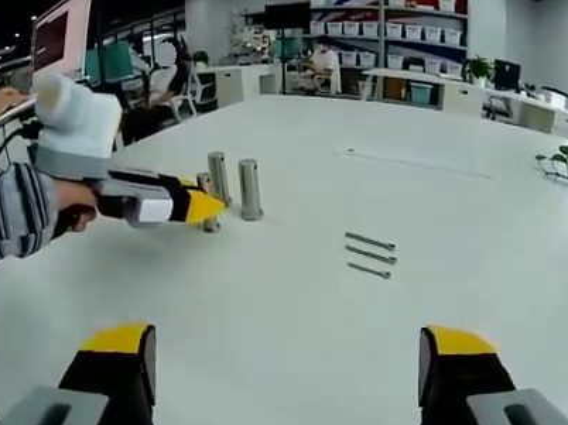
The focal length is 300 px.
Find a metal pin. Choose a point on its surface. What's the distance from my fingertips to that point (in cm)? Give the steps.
Where the fingertips would meet: at (280, 334), depth ≈ 12.5 cm
Metal pin: at (250, 206), depth ≈ 32.1 cm
Ahead = object depth − fingertip depth = 32.1 − 12.5 = 19.6 cm
Right of the fingertips ≈ -2.6 cm
Down from the fingertips ≈ -5.2 cm
Straight-line distance = √(ahead² + right² + down²) = √(19.6² + (-2.6)² + (-5.2)²) = 20.4 cm
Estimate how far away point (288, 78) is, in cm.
418.7
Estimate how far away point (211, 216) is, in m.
0.280
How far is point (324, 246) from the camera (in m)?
0.280
